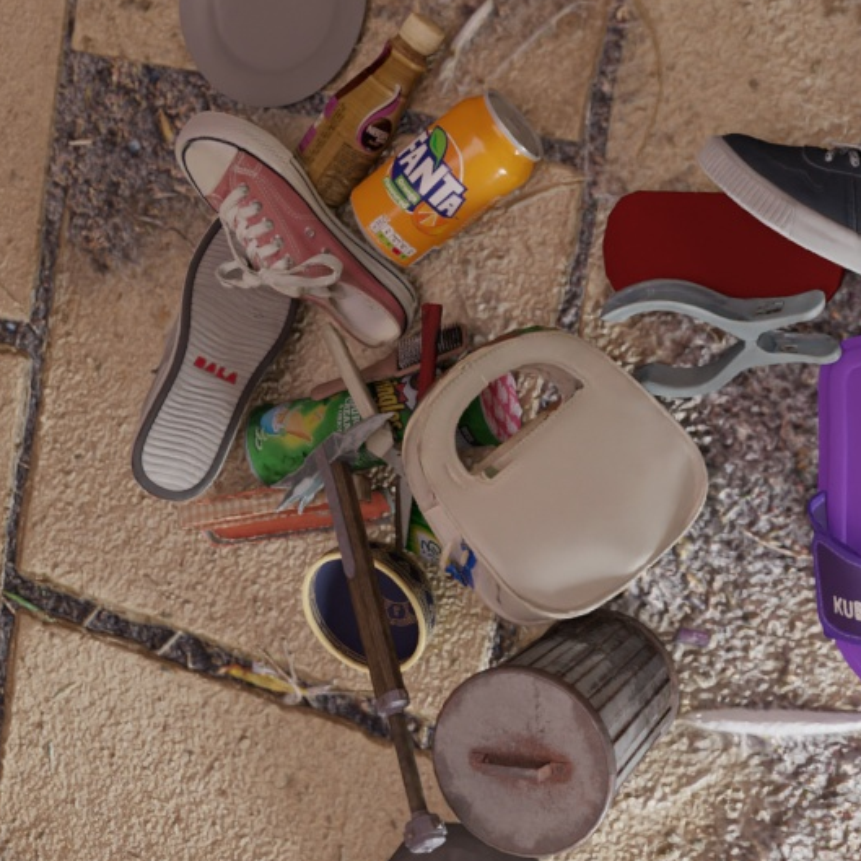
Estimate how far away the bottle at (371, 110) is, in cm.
119.0
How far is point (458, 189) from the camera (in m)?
1.116
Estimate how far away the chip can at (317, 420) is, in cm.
120.4
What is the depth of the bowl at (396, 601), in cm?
121.6
